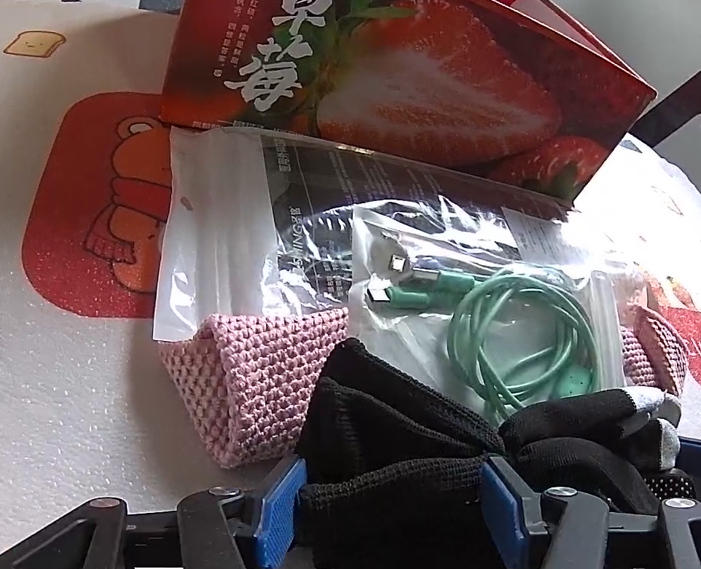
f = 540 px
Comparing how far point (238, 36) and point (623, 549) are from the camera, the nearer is point (623, 549).
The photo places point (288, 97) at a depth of 30 cm.
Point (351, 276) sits 22 cm from the camera.
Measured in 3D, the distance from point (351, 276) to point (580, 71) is 21 cm.
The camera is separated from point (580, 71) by 31 cm.
